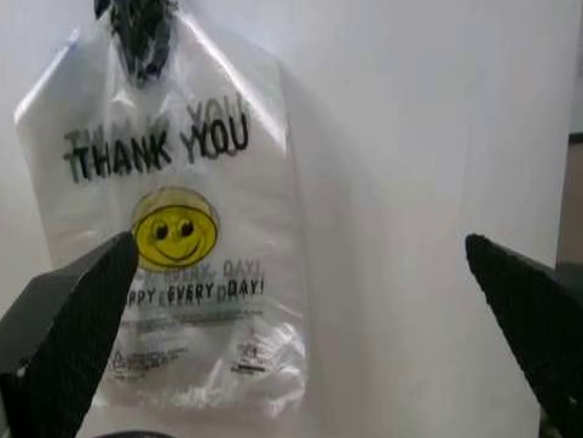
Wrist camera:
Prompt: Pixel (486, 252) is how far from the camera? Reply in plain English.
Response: Pixel (486, 252) lies at roughly 11.3 centimeters from the camera.

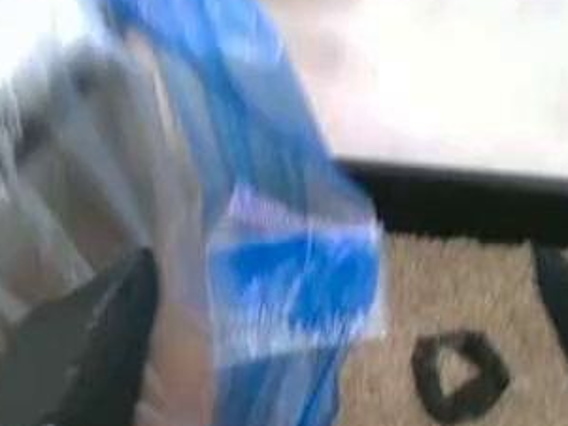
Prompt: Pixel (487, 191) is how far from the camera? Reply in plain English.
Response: Pixel (487, 191) lies at roughly 47.5 centimeters from the camera.

